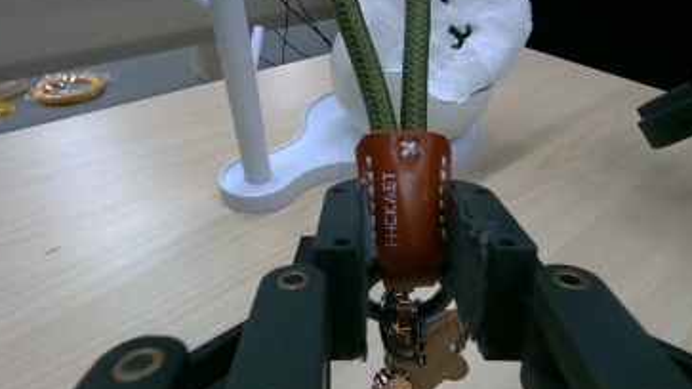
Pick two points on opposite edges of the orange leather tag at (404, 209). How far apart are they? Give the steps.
True span ≈ 3.6 cm
Opposite edges: (404, 132), (404, 286)
Apparent span = 286 − 132 = 154 px
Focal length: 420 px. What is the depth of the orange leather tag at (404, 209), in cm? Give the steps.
Distance from the camera = focal length × true span / apparent span = 420 × 3.6 / 154 = 9.8 cm
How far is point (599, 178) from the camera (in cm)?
34.5
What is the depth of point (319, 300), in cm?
6.4
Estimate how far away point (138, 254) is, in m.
0.26
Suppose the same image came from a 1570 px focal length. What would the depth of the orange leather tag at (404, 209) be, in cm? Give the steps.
Distance from the camera = focal length × true span / apparent span = 1570 × 3.6 / 154 = 36.7 cm
